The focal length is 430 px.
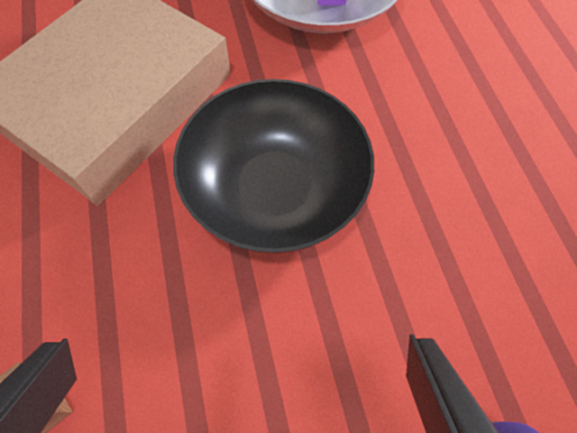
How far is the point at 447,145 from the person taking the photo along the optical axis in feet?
1.388

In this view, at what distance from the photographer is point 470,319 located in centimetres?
35.3

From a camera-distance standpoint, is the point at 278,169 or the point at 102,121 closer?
the point at 102,121

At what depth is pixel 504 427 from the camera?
0.784ft

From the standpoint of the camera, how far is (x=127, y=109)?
1.213 ft

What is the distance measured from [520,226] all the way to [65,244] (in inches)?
15.95

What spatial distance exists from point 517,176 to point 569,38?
0.679 feet

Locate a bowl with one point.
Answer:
[273, 165]

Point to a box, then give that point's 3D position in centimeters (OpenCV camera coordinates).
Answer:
(107,88), at (-16.0, -11.3, 37.9)

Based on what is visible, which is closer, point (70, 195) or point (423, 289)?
point (423, 289)

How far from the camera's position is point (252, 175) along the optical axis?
1.312 feet

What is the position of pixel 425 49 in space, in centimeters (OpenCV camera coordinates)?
(15.2, -18.6, 47.6)

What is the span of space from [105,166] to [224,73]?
0.159 meters

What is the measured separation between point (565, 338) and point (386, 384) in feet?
0.505

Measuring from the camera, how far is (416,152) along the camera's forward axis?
0.419 metres

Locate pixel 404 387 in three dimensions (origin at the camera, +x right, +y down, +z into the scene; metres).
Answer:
(0.089, 0.132, 0.330)

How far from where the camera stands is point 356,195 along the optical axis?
1.191ft

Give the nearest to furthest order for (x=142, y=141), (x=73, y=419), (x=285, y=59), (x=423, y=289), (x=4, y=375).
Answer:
(x=4, y=375) → (x=73, y=419) → (x=423, y=289) → (x=142, y=141) → (x=285, y=59)

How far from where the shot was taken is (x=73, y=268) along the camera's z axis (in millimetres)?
364
